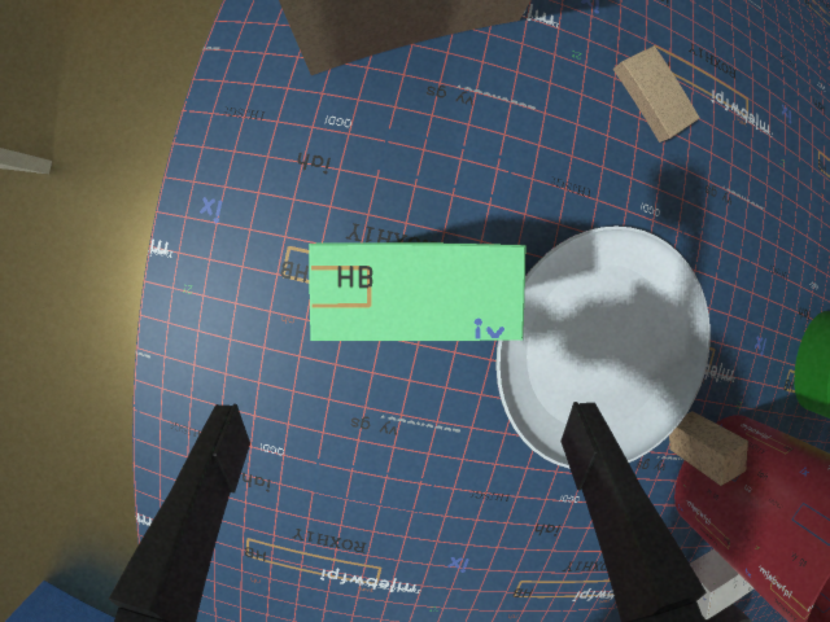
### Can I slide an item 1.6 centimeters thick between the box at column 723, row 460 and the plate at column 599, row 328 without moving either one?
No

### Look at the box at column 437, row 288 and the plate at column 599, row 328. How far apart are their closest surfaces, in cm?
2.9 centimeters

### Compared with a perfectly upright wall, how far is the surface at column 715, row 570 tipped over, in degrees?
0 degrees

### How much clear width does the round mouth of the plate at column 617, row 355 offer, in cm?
17.7 centimeters

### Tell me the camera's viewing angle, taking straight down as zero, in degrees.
7 degrees

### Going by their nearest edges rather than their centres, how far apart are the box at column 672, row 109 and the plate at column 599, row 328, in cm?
8.2 centimeters

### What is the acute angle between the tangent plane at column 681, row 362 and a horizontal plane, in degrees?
23 degrees

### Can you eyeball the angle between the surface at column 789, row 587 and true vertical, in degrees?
0 degrees

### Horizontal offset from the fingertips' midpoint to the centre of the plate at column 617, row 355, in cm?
15.7 centimeters

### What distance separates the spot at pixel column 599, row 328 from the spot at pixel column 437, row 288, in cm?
20.4 centimeters

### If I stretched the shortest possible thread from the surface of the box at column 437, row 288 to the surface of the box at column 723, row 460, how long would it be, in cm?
21.4 centimeters

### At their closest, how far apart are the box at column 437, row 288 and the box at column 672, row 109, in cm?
19.0 centimeters

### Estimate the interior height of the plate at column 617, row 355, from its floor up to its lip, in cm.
2.0 centimeters

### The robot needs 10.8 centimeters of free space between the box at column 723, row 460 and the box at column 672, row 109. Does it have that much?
Yes

